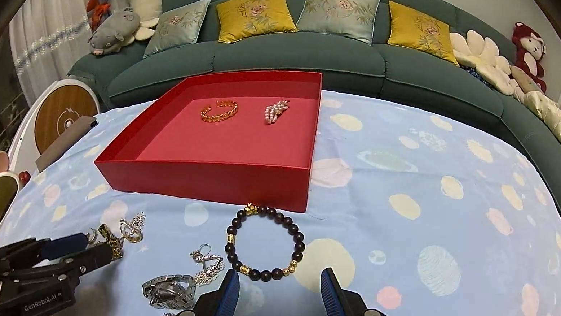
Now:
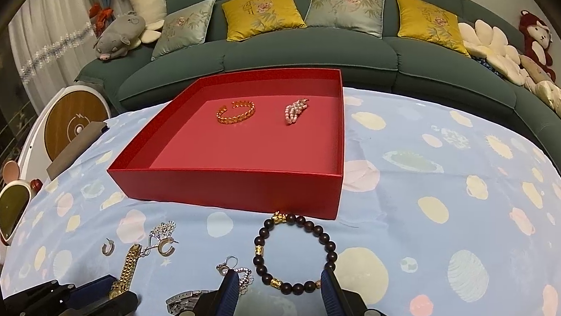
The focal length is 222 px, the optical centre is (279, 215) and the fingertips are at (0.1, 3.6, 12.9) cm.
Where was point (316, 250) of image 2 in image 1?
[285, 240]
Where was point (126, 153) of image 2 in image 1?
[114, 146]
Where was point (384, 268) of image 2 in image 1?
[351, 258]
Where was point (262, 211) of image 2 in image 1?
[235, 203]
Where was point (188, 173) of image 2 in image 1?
[168, 165]
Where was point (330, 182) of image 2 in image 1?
[300, 175]
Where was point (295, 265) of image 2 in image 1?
[265, 254]
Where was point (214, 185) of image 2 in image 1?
[192, 177]
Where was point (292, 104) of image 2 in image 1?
[273, 105]
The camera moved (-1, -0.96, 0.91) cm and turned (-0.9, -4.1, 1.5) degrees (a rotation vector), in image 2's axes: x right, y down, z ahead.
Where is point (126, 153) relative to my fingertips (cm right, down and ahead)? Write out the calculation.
Match in image 1: (114, 146)
Lens distortion: too large to triangulate
Depth by eye ≈ 20.8 cm
Right of the camera ≈ -17.9 cm
Down from the camera ≈ -7.2 cm
Offset = (right, down, depth) - fingertips = (-17.9, -7.2, 20.8) - (0.1, 3.6, 12.9) = (-18.0, -10.8, 7.9) cm
If I closed now, would that point be between the fingertips? no
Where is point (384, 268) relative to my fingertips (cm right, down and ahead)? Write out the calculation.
Match in image 1: (351, 258)
Lens distortion: too large to triangulate
Depth by eye ≈ 14.5 cm
Right of the camera ≈ 7.6 cm
Down from the camera ≈ 3.8 cm
Offset = (right, down, depth) - fingertips = (7.6, 3.8, 14.5) - (0.1, 3.6, 12.9) = (7.5, 0.2, 1.6) cm
If I closed now, would that point be between the fingertips? no
